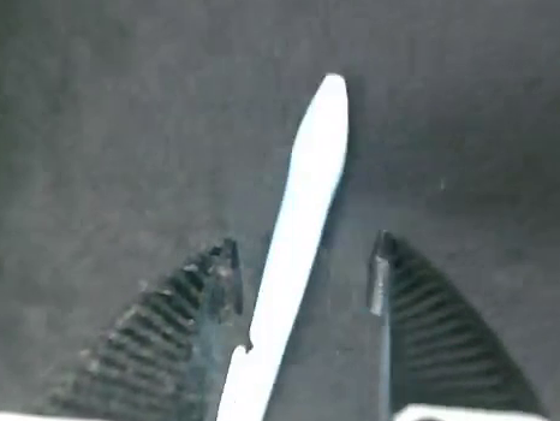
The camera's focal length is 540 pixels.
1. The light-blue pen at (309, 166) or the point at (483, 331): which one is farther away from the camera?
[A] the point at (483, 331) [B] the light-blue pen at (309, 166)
[B] the light-blue pen at (309, 166)
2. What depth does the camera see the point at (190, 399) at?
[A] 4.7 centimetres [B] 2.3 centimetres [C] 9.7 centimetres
[C] 9.7 centimetres
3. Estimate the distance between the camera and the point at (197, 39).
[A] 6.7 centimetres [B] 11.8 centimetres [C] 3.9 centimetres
[B] 11.8 centimetres
